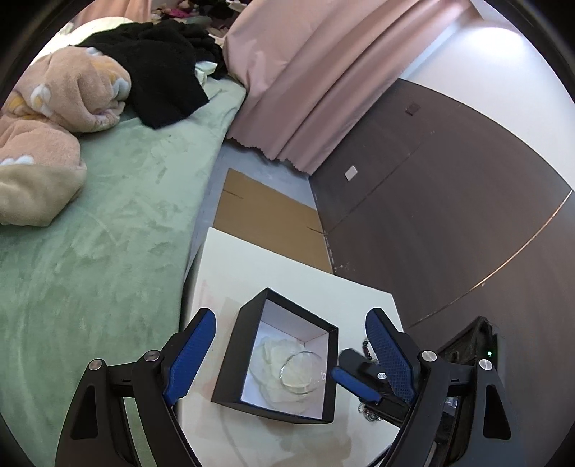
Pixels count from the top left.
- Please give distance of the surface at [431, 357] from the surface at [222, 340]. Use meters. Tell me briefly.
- It comes to 0.200 meters.
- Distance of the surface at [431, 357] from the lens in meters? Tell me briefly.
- The depth is 0.065 meters.
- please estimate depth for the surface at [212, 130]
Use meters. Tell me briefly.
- Depth: 0.484 meters.
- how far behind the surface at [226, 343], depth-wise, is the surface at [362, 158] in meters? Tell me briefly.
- The surface at [362, 158] sits 1.065 meters further back.
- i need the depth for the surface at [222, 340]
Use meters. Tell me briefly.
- I'd estimate 0.211 meters.
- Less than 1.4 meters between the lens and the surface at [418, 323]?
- yep
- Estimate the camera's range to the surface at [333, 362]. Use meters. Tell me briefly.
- Close to 0.212 meters.
